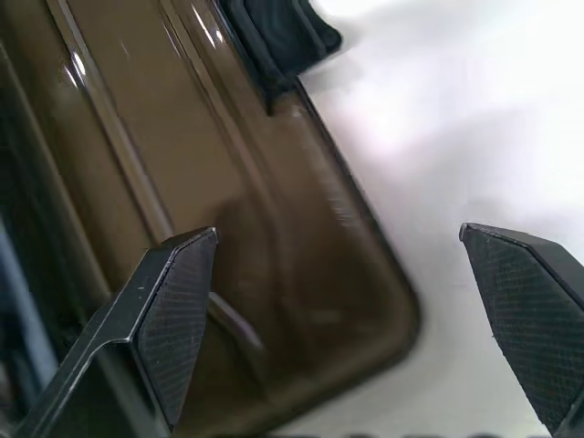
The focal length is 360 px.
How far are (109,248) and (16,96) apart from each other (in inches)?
2.45

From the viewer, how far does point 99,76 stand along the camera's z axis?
115 mm

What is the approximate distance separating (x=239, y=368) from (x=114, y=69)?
101 millimetres

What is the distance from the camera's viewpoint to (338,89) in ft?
0.394

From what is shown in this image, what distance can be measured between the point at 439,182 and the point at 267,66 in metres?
0.066

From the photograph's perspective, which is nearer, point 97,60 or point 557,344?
point 557,344

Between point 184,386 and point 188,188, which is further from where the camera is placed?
point 188,188

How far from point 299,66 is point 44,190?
86 millimetres

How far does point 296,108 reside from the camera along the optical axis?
11.2 cm

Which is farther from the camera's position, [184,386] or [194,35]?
[194,35]

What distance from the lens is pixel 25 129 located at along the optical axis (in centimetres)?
11.2

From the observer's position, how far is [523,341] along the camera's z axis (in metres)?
0.075

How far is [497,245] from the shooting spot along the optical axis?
3.33 inches

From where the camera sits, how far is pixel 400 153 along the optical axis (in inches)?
4.61

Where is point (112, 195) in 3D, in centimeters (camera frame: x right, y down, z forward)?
(-5.2, -0.7, 10.7)

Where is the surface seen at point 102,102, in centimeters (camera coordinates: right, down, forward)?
(-5.9, -3.7, 11.3)

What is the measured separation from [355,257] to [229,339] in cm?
4.2

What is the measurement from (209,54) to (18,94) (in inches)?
2.50

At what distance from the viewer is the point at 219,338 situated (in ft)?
0.330

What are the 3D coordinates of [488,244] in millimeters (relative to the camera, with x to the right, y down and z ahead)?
(50, 6, 89)

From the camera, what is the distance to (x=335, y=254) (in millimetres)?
103
